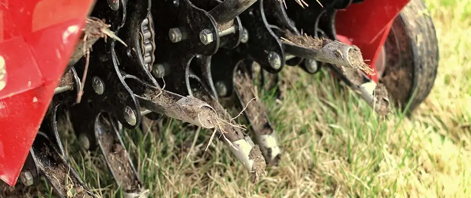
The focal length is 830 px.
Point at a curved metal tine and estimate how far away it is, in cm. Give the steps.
Pixel: (233, 134)
Opposite edges: (190, 75), (262, 174)
Apparent span = √((262 − 190)² + (174 − 75)²) = 122 px
Real span ≈ 12.0 cm
Depth = focal length × real span ÷ apparent span = 830 × 12.0 ÷ 122 = 81.6 cm
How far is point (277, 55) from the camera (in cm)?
89.2
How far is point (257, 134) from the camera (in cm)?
97.3
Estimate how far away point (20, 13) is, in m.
0.690
